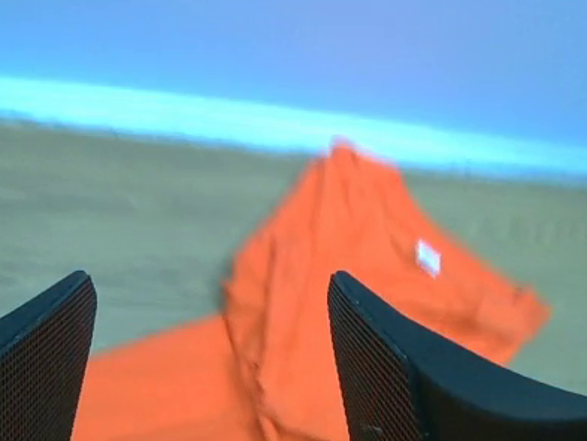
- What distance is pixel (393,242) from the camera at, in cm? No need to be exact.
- 57 cm.
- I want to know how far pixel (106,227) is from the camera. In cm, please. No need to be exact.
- 49 cm.
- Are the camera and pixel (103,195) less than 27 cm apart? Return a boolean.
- False
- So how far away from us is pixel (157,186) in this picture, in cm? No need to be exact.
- 52 cm.
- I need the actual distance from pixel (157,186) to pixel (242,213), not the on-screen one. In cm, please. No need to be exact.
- 8 cm.
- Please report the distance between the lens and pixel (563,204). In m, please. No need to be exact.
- 0.66 m.
